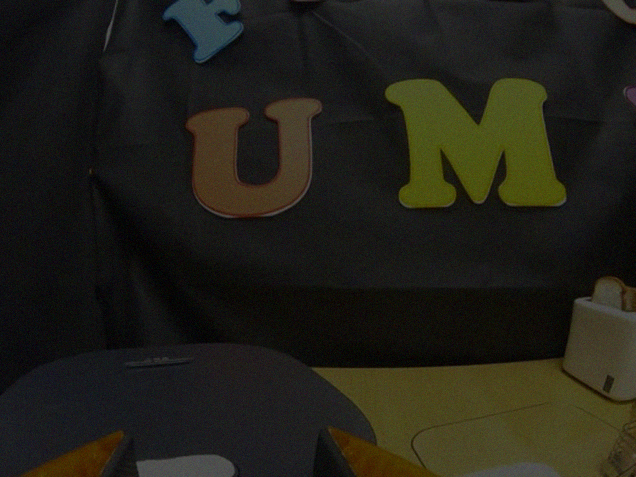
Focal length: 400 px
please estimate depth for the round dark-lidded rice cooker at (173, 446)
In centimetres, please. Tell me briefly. Close to 14.2 centimetres.
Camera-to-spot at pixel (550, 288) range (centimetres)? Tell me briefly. Depth: 63.8 centimetres.
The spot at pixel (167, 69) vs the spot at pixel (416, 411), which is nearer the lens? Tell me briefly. Pretty sure it's the spot at pixel (416, 411).
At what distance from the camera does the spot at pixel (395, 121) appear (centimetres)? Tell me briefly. Around 70.6 centimetres.
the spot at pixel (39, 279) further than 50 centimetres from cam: yes
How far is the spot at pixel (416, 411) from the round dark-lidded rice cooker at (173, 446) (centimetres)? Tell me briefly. Roughly 45.3 centimetres in a straight line.
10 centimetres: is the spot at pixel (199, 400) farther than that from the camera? yes
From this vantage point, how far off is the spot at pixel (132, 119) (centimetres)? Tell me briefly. About 83.8 centimetres.
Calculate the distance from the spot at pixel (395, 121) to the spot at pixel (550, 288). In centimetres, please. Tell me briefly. My estimate is 45.1 centimetres.
